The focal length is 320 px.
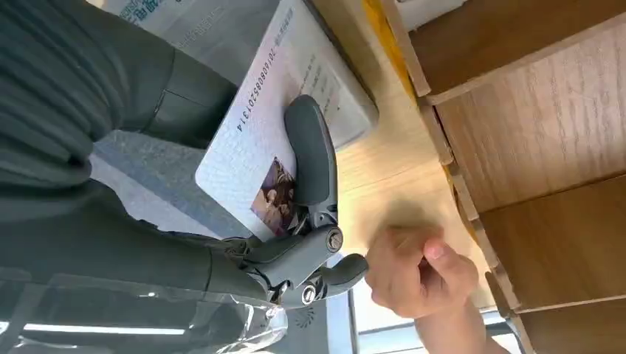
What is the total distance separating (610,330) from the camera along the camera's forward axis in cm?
13.9

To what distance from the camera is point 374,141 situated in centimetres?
23.2

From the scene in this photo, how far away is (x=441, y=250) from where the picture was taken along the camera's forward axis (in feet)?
0.834

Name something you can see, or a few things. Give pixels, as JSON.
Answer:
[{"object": "white card", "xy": [259, 147]}]

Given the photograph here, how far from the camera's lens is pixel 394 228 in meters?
0.316

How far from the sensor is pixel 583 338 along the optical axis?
14.2 centimetres

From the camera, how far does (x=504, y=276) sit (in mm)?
133

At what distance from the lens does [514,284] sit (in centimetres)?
14.3

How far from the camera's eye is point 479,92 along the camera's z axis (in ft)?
0.450
